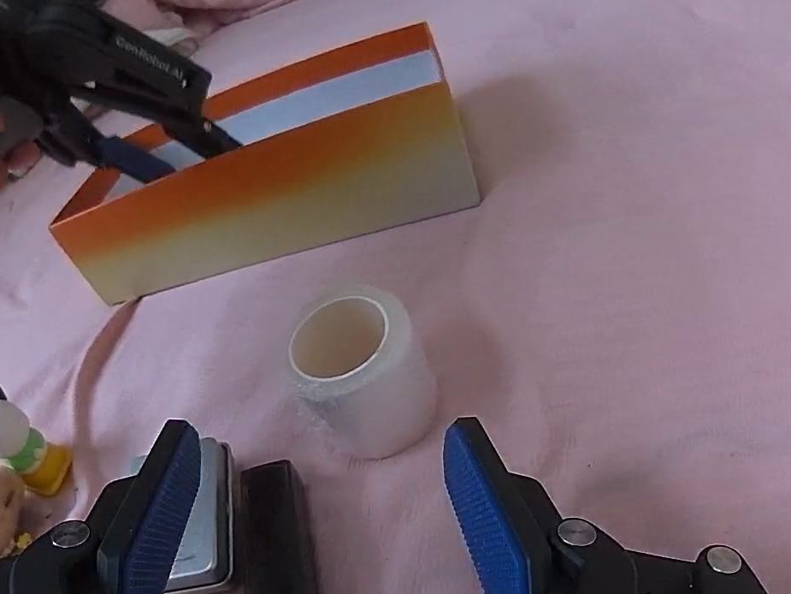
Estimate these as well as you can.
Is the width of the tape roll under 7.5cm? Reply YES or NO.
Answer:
YES
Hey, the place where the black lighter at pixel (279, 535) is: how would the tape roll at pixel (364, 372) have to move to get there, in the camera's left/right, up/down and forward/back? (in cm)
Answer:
2.4cm to the left; 4.9cm down; 0.3cm back
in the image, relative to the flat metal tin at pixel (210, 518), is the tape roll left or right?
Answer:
right
